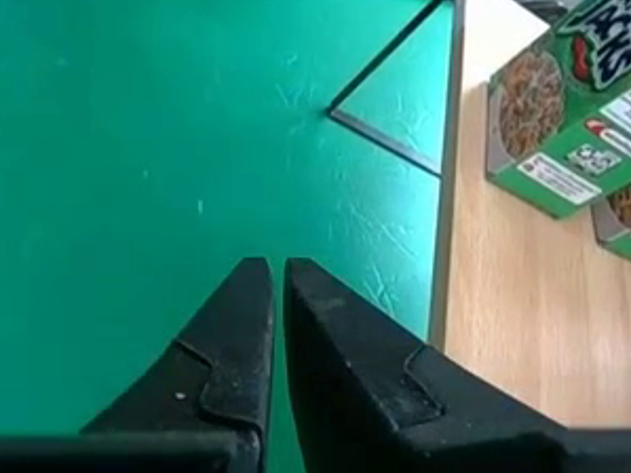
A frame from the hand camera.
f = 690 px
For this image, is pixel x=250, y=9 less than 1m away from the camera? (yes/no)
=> yes
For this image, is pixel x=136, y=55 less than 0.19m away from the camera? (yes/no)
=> no
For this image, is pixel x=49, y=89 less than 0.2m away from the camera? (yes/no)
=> no
